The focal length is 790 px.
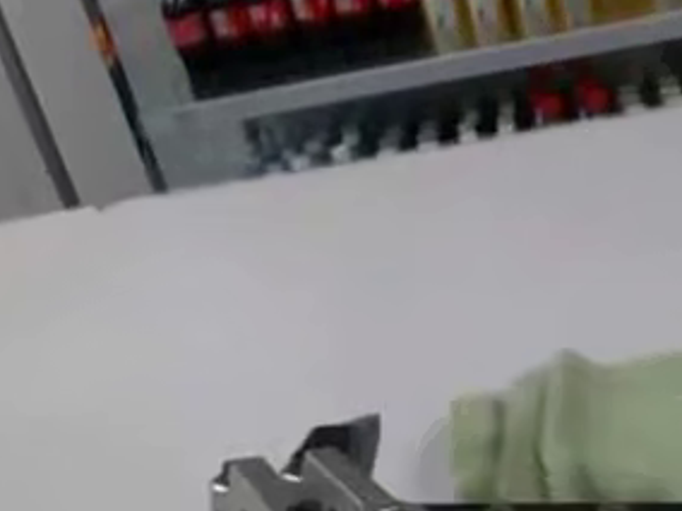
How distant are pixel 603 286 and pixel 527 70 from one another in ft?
3.712

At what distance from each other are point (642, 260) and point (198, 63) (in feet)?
3.721

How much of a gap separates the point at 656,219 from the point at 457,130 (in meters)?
1.018

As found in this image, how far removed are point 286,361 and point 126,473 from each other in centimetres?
8.6

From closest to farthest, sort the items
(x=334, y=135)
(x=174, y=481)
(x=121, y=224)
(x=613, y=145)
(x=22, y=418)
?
(x=174, y=481), (x=22, y=418), (x=613, y=145), (x=121, y=224), (x=334, y=135)

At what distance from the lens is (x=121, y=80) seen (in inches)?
52.14

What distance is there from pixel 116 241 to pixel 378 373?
308 mm

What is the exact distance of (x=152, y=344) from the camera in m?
0.454

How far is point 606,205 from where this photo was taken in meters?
0.442

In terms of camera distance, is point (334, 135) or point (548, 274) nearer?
point (548, 274)

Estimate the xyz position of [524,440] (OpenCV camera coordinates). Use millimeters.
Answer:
(66, 67, 279)

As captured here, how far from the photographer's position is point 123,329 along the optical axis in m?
0.479

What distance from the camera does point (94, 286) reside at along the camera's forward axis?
0.547m

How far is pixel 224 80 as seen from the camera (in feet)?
4.580

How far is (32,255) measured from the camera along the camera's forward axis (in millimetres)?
626

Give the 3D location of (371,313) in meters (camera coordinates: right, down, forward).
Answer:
(0.017, 0.030, 0.415)

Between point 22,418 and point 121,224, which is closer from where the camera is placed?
point 22,418

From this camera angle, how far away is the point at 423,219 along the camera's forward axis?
0.503m

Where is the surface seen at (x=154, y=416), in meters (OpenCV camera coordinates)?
(-0.083, 0.074, 0.390)

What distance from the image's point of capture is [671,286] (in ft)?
1.147

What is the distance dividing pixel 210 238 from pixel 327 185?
0.094 meters

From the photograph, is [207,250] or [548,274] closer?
[548,274]

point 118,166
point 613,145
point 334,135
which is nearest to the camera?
point 613,145
